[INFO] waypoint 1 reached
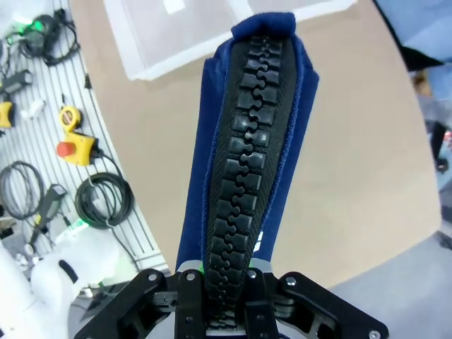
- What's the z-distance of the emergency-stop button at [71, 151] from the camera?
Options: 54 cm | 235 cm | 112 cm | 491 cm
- 54 cm
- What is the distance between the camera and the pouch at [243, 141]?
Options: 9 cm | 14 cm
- 9 cm
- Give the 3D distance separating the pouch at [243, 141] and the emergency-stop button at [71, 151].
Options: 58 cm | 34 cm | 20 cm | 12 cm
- 58 cm
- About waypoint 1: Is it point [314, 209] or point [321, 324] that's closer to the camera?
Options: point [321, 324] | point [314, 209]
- point [321, 324]
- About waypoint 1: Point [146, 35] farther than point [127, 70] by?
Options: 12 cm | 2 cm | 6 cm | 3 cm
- 6 cm
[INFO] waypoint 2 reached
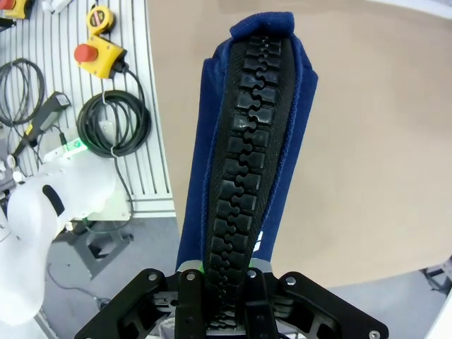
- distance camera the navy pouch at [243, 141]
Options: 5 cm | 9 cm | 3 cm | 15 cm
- 9 cm
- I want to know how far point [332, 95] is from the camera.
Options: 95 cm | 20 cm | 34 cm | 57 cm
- 34 cm
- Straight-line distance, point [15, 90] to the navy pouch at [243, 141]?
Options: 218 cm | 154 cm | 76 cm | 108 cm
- 76 cm
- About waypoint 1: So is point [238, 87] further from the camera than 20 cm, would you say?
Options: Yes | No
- No
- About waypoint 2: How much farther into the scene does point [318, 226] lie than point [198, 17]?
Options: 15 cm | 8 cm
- 8 cm
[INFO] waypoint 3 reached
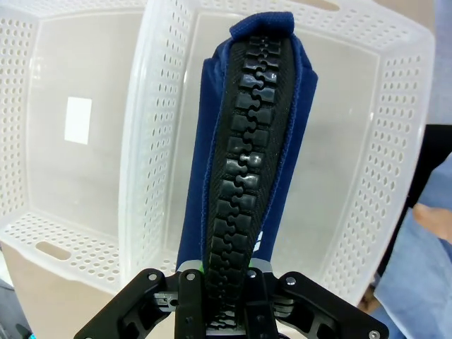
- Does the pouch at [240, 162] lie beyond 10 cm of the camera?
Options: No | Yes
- No
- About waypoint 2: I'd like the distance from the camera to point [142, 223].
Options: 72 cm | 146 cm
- 146 cm
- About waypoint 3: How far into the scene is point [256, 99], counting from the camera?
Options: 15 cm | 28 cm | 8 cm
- 8 cm
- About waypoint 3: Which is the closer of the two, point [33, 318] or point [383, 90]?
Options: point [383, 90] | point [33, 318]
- point [383, 90]
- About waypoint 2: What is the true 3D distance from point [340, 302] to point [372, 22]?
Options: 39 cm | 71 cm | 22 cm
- 39 cm
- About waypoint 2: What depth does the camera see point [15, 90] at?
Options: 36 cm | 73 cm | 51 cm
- 51 cm
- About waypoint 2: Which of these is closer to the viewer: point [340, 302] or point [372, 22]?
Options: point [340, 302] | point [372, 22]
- point [340, 302]
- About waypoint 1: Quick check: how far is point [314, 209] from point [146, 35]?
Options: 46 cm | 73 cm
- 46 cm
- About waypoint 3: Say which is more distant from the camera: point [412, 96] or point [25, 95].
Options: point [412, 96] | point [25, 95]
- point [25, 95]
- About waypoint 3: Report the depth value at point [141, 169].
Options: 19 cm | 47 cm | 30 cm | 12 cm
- 19 cm
